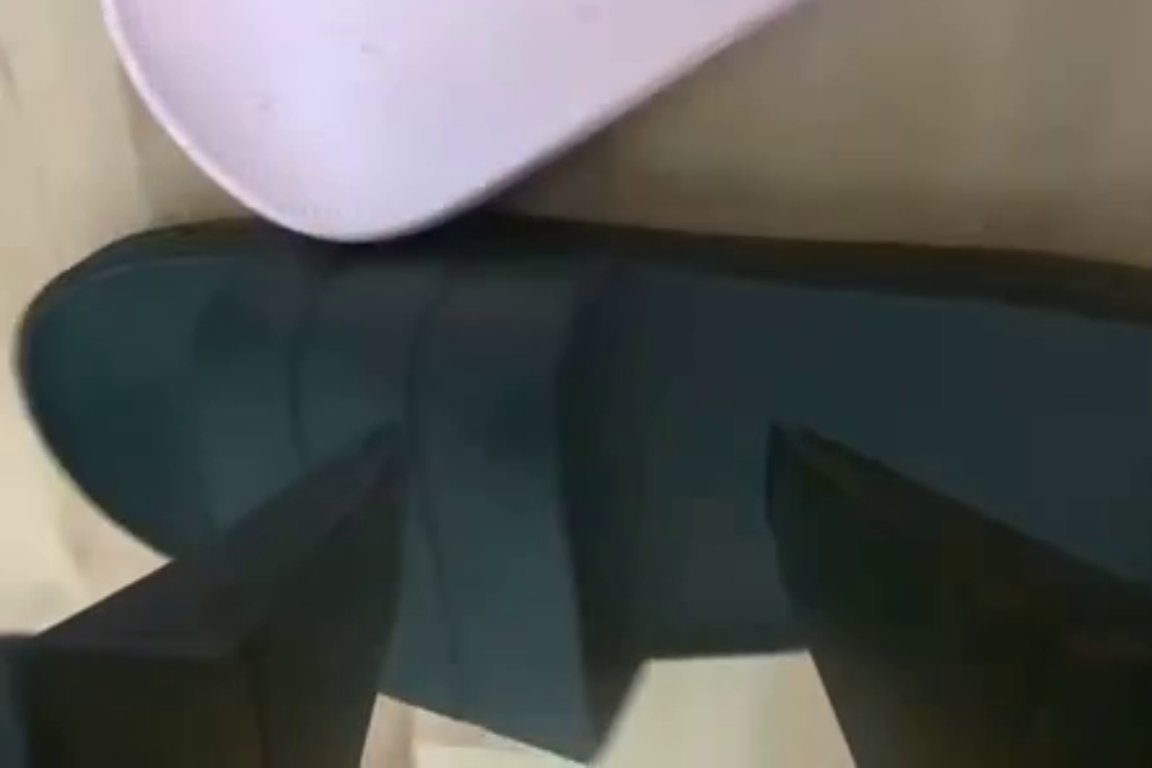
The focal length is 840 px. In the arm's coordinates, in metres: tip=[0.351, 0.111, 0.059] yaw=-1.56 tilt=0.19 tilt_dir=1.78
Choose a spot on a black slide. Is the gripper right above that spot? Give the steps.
Black slide: pixel (683, 432)
Where the gripper would land: (618, 357)
Error right in the picture: about 0.011 m
Error up in the picture: about -0.017 m
Picture right, in the arm's axes = (cos(yaw), sin(yaw)) = (cos(-1.56), sin(-1.56)) = (0.011, -1.000)
Picture up, in the arm's axes = (-sin(yaw), cos(yaw)) = (1.000, 0.011)
Move = error right * picture right + error up * picture up = 0.011 * (0.011, -1.000) + (-0.017) * (1.000, 0.011) = (-0.017, -0.011) m
New position = tip + move = (0.351, 0.111) + (-0.017, -0.011) = (0.334, 0.100) m
Distance to move = sqrt((-0.017)^2 + (-0.011)^2) = 0.02025 m
Lined up (within 0.02 m)? 0.02025 >= 0.02, so no
